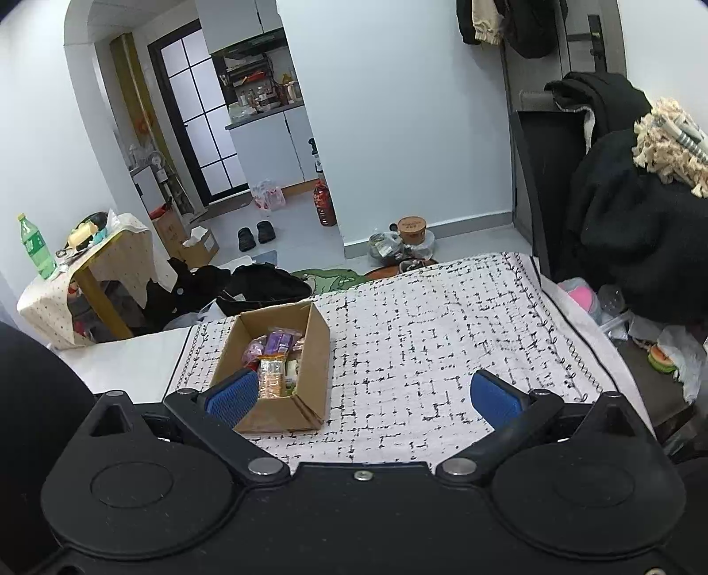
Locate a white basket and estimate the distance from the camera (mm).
No white basket in view, so I can't say.
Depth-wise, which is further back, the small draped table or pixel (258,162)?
Pixel (258,162).
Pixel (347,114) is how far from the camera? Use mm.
1343 mm, roughly.
